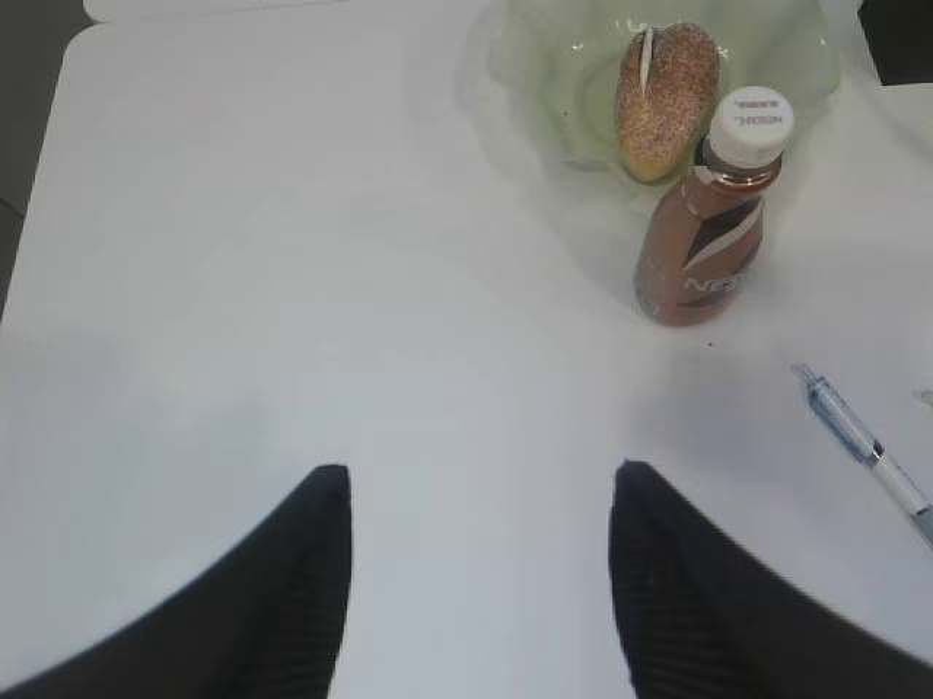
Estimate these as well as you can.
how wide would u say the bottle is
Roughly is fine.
It measures about 4 cm.
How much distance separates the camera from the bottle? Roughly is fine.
It's about 35 cm away.
